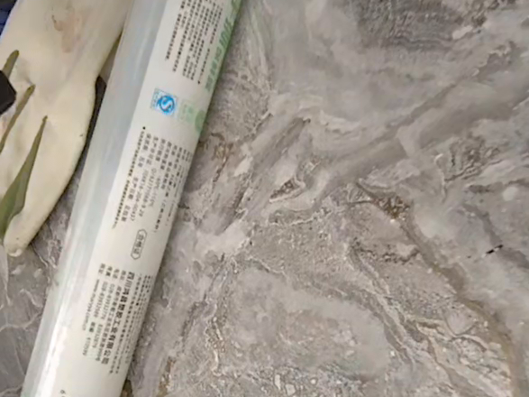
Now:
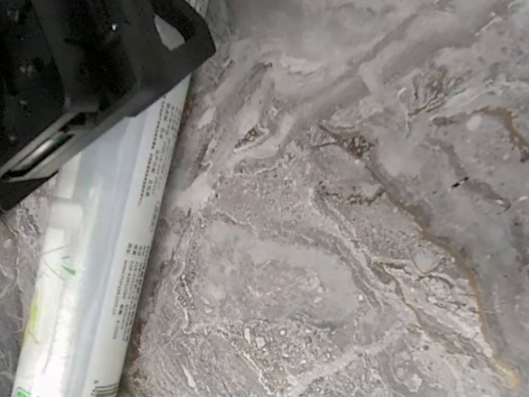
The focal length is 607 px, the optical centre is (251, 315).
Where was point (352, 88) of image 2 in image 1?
[390, 150]
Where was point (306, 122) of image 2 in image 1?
[343, 179]
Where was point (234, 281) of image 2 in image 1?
[266, 327]
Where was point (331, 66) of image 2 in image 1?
[369, 127]
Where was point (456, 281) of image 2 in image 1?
[488, 344]
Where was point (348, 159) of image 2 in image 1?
[383, 218]
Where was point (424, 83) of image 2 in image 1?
[461, 151]
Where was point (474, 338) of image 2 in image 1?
out of view
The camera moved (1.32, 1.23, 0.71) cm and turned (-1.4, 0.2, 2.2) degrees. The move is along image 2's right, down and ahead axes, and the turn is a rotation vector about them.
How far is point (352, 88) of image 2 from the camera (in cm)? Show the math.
Same point in image 1: (390, 150)
Lens distortion: small, but non-square pixels can throw off triangulation
Depth: about 23.6 cm
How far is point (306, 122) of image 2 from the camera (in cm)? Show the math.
Same point in image 1: (343, 179)
Lens distortion: small, but non-square pixels can throw off triangulation
Depth: about 24.8 cm
